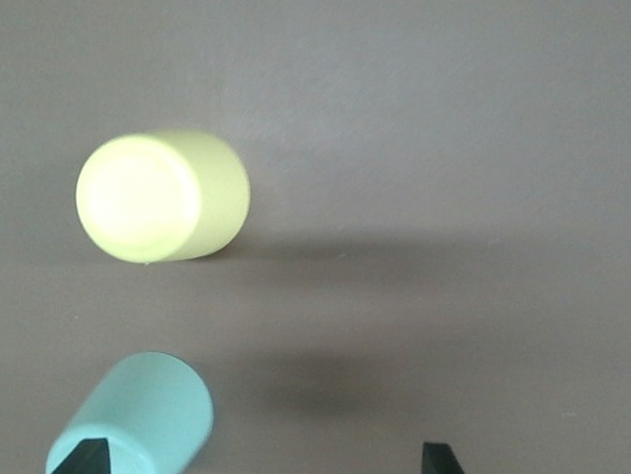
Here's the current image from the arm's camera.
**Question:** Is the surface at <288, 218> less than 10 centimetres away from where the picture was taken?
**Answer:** no

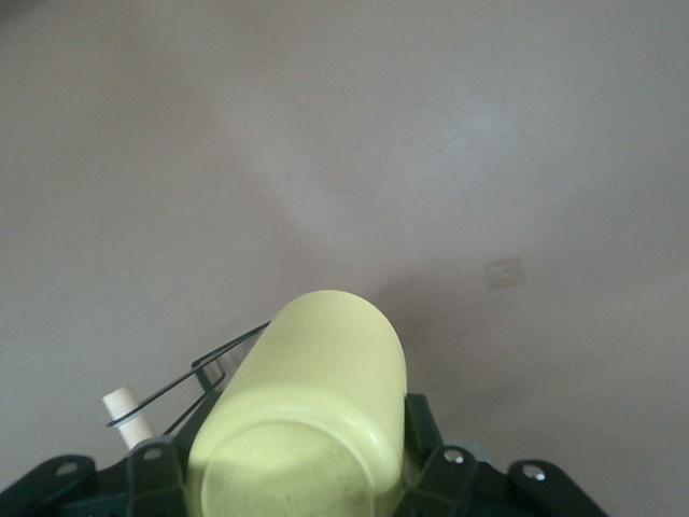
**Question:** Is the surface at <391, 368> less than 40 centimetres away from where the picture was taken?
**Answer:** yes

